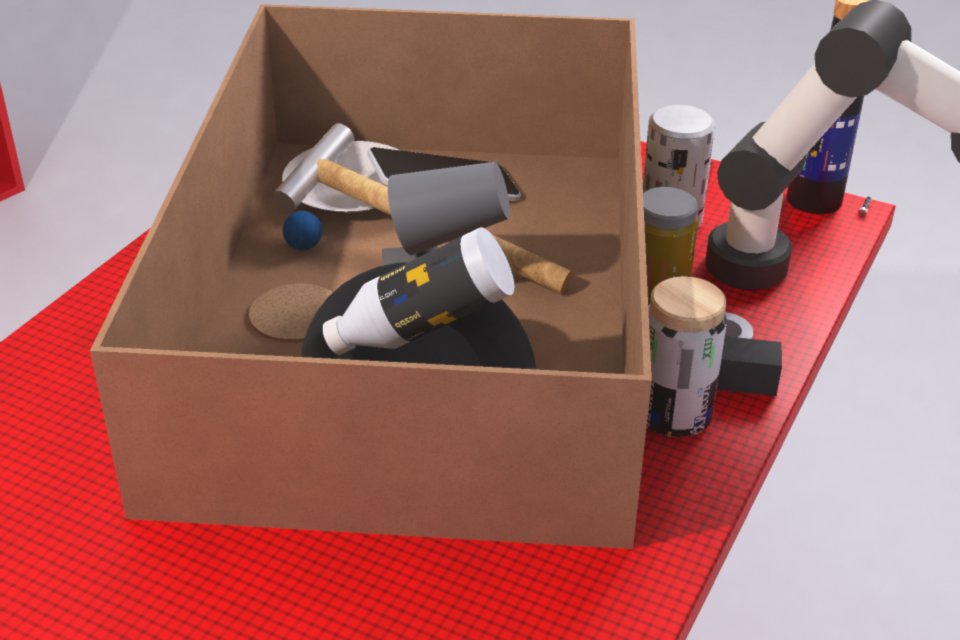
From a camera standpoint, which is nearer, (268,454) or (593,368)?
(268,454)

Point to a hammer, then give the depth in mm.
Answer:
(377, 197), 1335 mm

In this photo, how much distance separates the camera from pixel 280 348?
1227mm

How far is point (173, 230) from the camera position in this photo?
1129mm

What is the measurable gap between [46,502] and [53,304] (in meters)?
0.274

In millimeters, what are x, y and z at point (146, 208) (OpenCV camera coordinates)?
(-694, -232, 2779)

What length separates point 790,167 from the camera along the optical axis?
1.242 metres

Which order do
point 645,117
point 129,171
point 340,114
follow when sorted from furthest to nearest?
point 645,117 > point 129,171 > point 340,114

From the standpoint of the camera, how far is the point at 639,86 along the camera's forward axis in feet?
10.617

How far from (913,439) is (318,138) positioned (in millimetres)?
1221

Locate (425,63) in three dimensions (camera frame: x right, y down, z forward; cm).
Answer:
(-5.9, -27.9, 145.4)

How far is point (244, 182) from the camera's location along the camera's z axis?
1.377 meters

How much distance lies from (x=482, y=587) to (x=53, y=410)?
16.63 inches

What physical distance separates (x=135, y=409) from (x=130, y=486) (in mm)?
82

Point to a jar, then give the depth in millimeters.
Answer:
(684, 354), 1077 millimeters

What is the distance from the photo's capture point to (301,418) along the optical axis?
0.979 m

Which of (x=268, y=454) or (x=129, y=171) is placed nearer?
(x=268, y=454)

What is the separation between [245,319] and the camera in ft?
4.140

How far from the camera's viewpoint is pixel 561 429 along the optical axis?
967 mm
